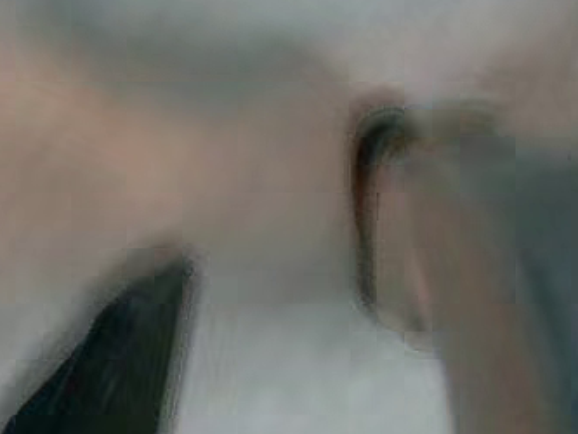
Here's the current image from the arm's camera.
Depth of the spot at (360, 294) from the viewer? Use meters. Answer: 0.61 m
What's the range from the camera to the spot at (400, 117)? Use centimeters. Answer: 60 cm
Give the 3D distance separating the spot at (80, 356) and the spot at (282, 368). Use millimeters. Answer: 548 mm
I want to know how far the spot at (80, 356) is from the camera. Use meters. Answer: 0.08 m
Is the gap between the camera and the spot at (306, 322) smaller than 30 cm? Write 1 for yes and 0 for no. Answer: 0
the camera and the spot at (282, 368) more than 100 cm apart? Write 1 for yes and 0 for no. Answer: 0
